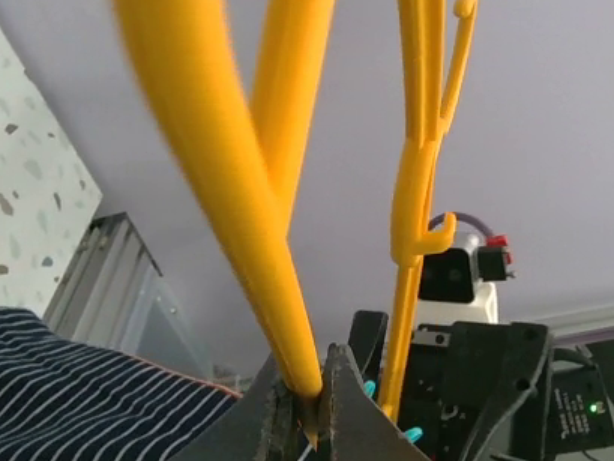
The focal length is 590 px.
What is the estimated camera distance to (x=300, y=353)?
4.18 inches

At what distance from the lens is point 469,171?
2.044 ft

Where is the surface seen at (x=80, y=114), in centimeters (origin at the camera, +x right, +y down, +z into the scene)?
(-22.5, -11.5, 60.3)

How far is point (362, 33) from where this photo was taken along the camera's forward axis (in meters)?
0.541

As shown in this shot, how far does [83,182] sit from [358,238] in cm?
30.3

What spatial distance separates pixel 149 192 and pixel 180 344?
8.02 inches

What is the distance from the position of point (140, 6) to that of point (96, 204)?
24.21 inches

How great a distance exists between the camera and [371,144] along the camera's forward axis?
2.004 feet

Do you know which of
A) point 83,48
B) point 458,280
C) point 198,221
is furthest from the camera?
point 198,221

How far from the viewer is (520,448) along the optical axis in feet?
0.990

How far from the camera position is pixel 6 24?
549 millimetres

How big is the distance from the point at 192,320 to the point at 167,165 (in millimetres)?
235

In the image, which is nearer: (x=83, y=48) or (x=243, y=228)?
(x=243, y=228)

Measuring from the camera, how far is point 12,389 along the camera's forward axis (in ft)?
0.794

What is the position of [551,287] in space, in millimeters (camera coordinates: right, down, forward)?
(312, 72, 722)

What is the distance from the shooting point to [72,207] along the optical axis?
0.593 meters

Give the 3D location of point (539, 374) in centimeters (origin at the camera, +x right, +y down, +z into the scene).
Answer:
(13.1, 8.1, 31.7)

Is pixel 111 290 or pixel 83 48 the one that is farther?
pixel 111 290

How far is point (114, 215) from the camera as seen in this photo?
676 mm

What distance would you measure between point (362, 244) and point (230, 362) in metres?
0.281

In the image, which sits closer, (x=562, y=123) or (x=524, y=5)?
(x=524, y=5)

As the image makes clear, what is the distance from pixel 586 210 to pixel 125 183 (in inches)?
20.33

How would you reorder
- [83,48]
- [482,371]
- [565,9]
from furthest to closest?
1. [83,48]
2. [565,9]
3. [482,371]
